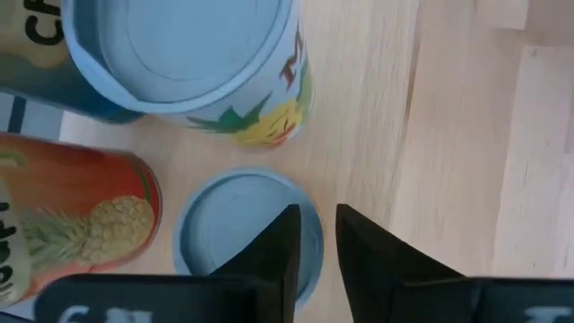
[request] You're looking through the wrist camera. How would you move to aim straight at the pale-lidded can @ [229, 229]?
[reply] left 39 mm, down 21 mm
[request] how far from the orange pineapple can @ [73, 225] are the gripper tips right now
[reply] 92 mm
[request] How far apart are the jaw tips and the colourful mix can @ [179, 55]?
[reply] 70 mm
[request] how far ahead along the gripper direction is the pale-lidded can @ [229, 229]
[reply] 23 mm
